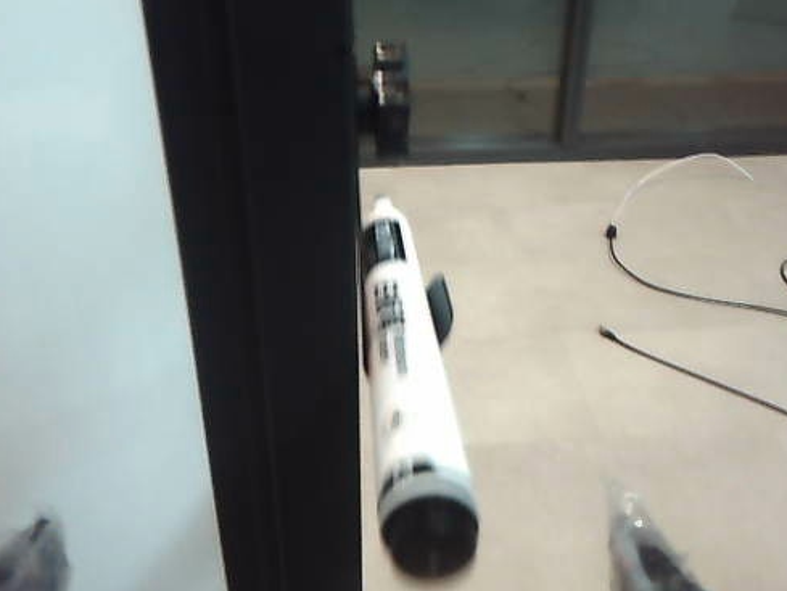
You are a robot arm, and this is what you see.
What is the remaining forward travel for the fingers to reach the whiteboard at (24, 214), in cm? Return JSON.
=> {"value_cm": 6.4}
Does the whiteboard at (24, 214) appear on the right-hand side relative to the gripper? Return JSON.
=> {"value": false}
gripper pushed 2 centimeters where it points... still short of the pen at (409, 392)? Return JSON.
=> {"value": true}
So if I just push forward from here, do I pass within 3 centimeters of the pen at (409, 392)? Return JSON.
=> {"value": true}
